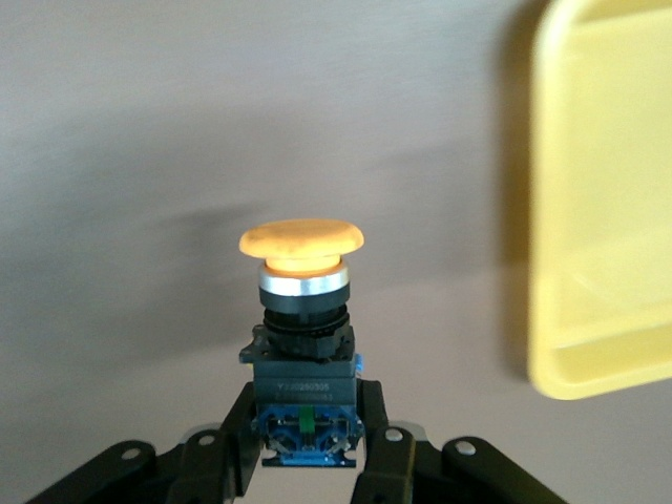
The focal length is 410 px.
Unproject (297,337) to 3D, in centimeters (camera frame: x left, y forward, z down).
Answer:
(1.2, 12.4, 2.6)

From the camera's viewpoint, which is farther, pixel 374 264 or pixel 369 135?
pixel 374 264

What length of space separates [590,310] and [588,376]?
0.047m

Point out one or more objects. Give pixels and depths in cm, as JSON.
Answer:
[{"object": "yellow-cap button", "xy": [302, 316], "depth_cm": 12.4}]

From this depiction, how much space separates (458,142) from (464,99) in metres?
0.023

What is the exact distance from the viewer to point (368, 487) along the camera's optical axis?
0.087 metres

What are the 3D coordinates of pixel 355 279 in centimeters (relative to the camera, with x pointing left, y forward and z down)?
(-1.1, 25.8, 1.7)

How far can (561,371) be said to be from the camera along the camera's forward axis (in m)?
0.287

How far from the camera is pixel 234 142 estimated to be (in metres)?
0.219

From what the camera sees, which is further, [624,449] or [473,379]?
[624,449]

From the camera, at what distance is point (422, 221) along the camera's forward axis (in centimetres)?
24.9

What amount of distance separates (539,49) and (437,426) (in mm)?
262

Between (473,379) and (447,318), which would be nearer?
(447,318)

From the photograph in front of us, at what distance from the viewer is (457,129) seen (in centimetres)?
23.1

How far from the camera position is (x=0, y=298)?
23.3cm

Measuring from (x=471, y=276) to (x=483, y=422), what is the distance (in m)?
0.131

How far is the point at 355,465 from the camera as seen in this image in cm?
13.5

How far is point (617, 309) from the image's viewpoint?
0.296 m
